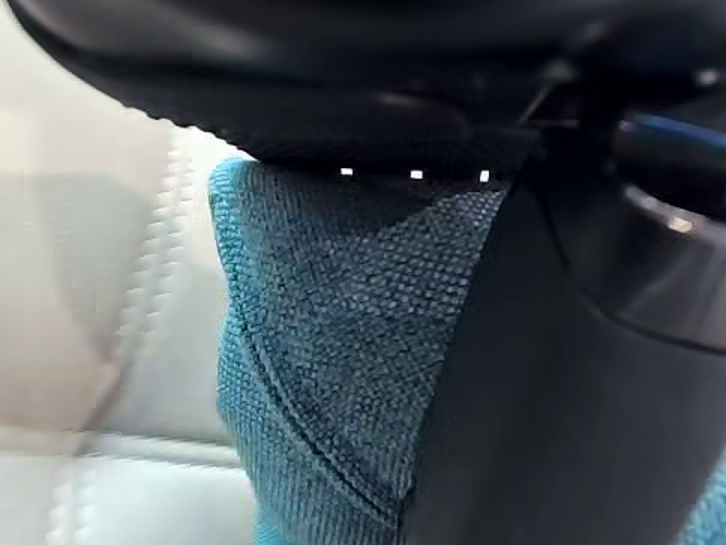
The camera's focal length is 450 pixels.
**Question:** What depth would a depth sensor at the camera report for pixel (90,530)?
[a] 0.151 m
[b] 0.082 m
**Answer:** [a]

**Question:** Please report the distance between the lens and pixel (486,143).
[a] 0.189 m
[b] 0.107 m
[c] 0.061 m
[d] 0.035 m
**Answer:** [c]

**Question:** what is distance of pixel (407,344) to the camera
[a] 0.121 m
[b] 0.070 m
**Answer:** [b]

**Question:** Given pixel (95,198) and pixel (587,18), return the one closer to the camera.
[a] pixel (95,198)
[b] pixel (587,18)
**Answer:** [b]

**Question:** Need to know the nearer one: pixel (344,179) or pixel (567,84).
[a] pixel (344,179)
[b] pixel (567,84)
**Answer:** [b]

